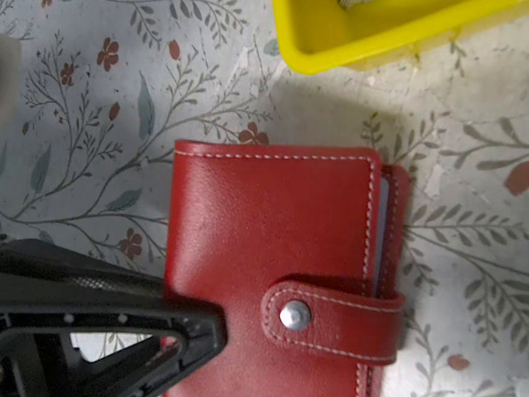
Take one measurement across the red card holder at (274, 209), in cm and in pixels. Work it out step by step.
Physical span ≈ 7.4 cm
Edges: (180, 296), (402, 305)
Span in pixels = √((402 − 180)² + (305 − 296)²) = 222 px
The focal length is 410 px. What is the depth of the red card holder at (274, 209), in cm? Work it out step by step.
Depth = focal length × physical span ÷ span in pixels = 410 × 7.4 ÷ 222 = 13.7 cm
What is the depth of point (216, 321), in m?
0.139
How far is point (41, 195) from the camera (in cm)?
25.1
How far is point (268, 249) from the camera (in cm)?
13.5
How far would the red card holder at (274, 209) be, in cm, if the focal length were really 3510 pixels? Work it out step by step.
Depth = focal length × physical span ÷ span in pixels = 3510 × 7.4 ÷ 222 = 117.0 cm
